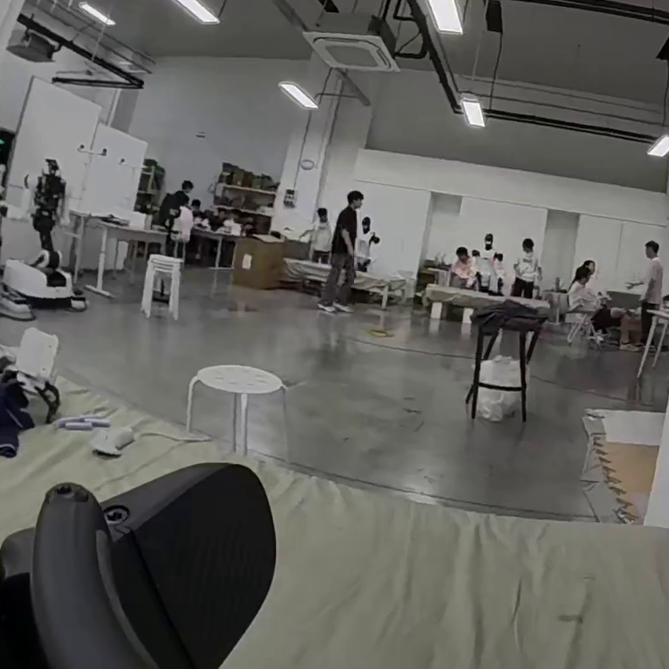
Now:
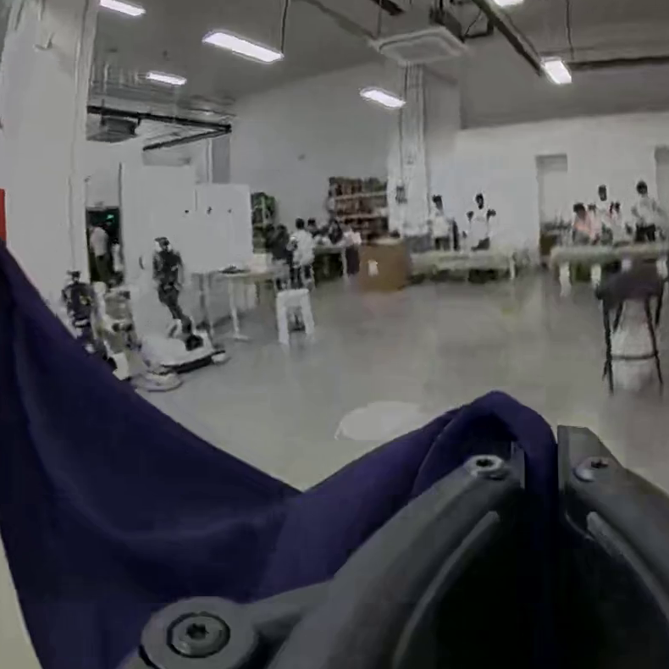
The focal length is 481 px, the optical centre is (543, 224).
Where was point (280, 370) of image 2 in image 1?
[136, 335]
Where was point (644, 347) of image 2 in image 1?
[512, 380]
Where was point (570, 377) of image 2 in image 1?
[427, 401]
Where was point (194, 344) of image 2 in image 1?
[56, 281]
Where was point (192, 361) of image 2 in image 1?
[50, 298]
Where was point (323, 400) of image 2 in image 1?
[174, 371]
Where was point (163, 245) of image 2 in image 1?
[52, 168]
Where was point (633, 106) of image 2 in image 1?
[537, 164]
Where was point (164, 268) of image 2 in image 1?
[46, 193]
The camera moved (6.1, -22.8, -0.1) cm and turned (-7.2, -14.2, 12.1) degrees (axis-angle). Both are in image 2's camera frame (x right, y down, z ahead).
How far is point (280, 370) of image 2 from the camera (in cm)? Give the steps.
Match in image 1: (136, 335)
Lens distortion: too large to triangulate
Depth by eye ≈ 364.9 cm
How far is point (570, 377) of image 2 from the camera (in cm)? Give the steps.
Match in image 1: (427, 401)
Lens distortion: too large to triangulate
Depth by eye ≈ 344.4 cm
